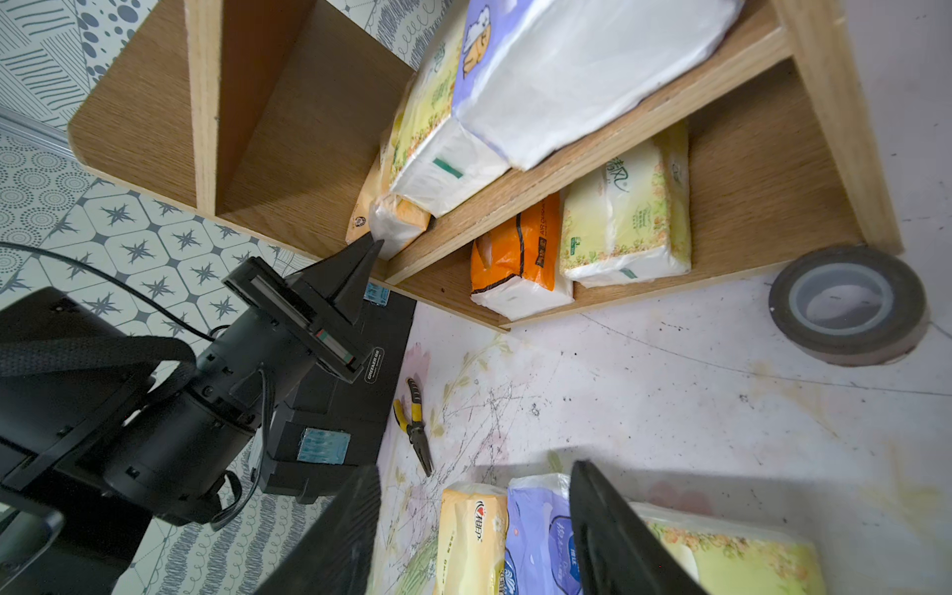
Report the horizontal and vertical correction that brings the gripper in line with the yellow-green tissue pack at (626, 219). Reply in plain English.
It needs 11.5 centimeters right and 2.0 centimeters up.

Left or right: where is the brown tape roll relative to the jaws? Reply in plain English.
Right, that's it.

What depth would a depth sensor at the camera report for the brown tape roll? Reply in plain English.
The depth is 19.1 centimeters.

Looking down the gripper's axis, how far ahead of the tips is the yellow-green tissue pack at (626, 219)? Reply in plain English.
Around 18.6 centimeters forward.

